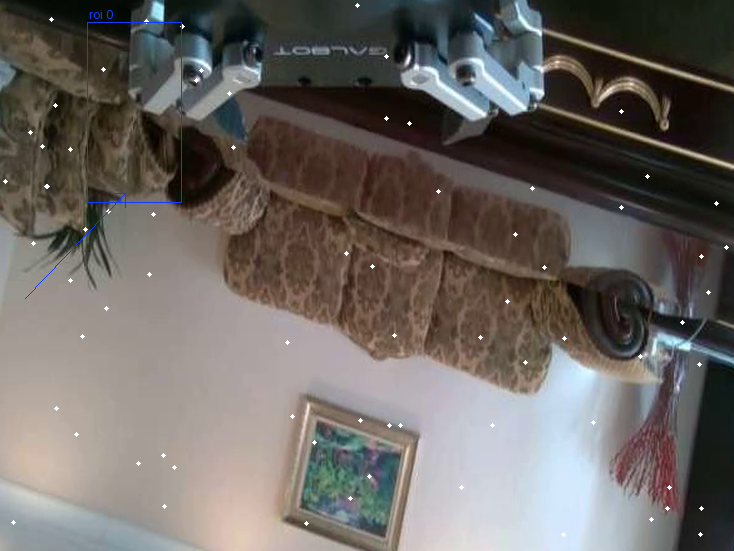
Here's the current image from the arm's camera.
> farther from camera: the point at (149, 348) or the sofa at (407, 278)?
That's the point at (149, 348).
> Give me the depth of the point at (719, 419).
About 2.59 meters from the camera.
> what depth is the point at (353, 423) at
2.81 meters or so.
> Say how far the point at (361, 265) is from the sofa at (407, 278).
Looks like 0.28 meters.
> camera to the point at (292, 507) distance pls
Its depth is about 2.79 meters.
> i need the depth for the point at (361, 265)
It's about 2.47 meters away.
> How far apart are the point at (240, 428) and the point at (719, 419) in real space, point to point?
About 3.12 meters.
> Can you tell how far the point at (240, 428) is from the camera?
Looks like 2.83 meters.
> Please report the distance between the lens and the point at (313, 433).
The depth is 2.81 meters.
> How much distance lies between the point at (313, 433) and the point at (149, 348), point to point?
That's roughly 1.23 meters.
